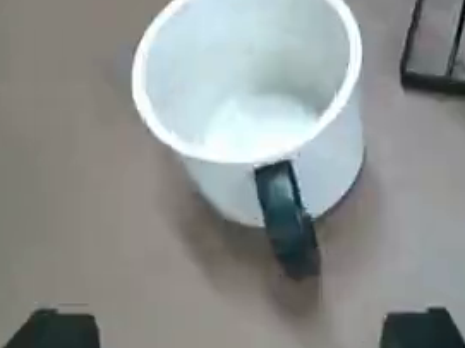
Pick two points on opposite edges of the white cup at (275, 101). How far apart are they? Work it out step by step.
Physical size ≈ 11.5 cm
Edge pixels: (174, 0), (354, 180)
Size in pixels = sqrt((354 - 174)^2 + (180 - 0)^2) = 255 px
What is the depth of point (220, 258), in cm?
32.2
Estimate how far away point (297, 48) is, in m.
0.33
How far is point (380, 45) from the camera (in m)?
0.37
